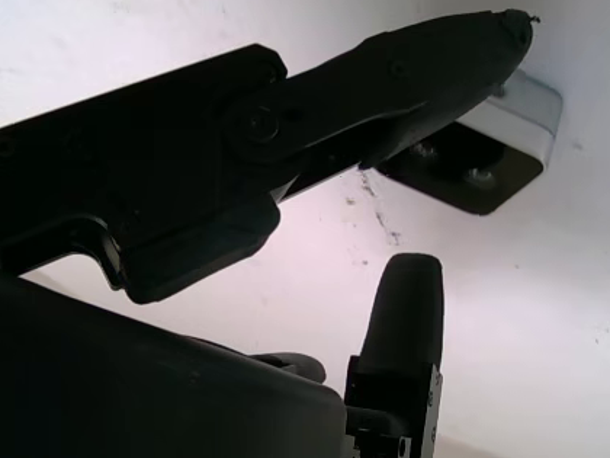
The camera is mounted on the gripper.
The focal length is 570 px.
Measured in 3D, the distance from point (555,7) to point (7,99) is 26.3 centimeters.
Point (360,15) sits 15.9 centimeters from the camera.
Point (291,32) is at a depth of 17.5 centimeters.
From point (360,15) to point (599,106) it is 6.9 centimeters.
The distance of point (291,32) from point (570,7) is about 7.8 centimeters.
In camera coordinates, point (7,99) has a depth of 29.1 centimeters.
